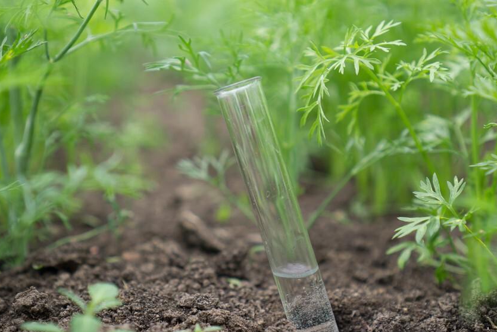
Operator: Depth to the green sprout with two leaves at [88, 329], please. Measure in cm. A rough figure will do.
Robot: About 23 centimeters.
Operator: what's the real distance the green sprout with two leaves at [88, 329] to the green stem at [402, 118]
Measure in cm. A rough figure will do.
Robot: About 14 centimeters.
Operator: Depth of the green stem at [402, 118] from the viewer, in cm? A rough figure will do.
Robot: About 28 centimeters.
